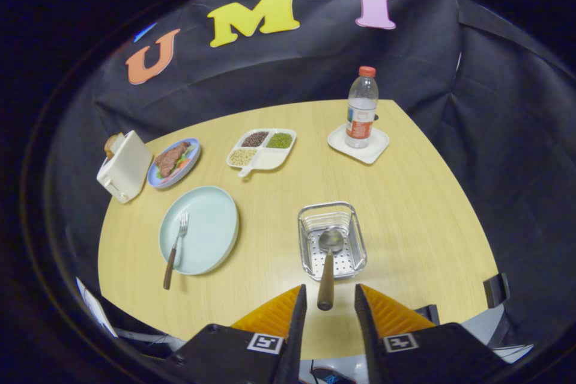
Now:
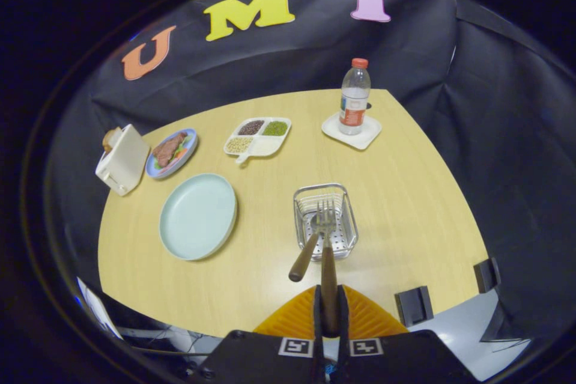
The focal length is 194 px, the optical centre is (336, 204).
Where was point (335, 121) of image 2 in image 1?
[341, 134]
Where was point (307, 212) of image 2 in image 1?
[313, 230]
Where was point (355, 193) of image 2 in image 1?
[362, 209]
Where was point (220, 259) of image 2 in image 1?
[221, 274]
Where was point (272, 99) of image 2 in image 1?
[277, 109]
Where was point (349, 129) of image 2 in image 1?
[356, 142]
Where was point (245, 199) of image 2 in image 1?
[248, 214]
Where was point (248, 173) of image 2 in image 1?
[252, 187]
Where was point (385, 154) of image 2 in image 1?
[393, 168]
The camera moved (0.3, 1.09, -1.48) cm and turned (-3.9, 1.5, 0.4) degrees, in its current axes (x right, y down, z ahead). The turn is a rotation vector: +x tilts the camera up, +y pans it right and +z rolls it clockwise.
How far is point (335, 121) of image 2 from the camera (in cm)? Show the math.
Match in image 1: (341, 134)
Lens distortion: too large to triangulate
Depth: about 48.0 cm
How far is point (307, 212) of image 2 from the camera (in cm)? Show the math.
Match in image 1: (313, 230)
Lens distortion: small
Without the rotation = (313, 230) rotated by (3.9, -1.5, -0.4) degrees = (308, 217)
Shift in y = 217 - 212 = 5 px, too small to triangulate
Depth: about 33.5 cm
